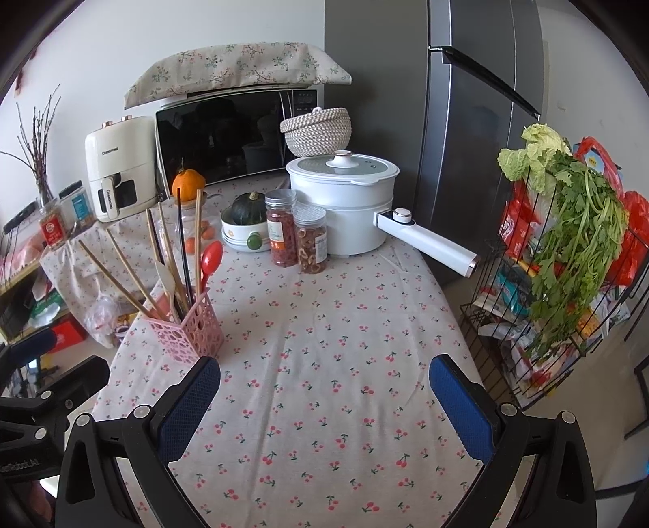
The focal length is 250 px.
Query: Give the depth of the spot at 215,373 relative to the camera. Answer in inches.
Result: Roughly 4.0 inches.
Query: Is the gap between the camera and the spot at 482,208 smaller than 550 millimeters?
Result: no
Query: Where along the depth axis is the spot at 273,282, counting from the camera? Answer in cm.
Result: The camera is 46.1 centimeters from the spot at 273,282.
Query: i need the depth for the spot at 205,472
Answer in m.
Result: The camera is 0.202 meters from the spot at 205,472.
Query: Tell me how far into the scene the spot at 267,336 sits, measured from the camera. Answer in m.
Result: It's 0.369 meters away.
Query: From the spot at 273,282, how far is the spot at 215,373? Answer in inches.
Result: Approximately 14.4 inches.
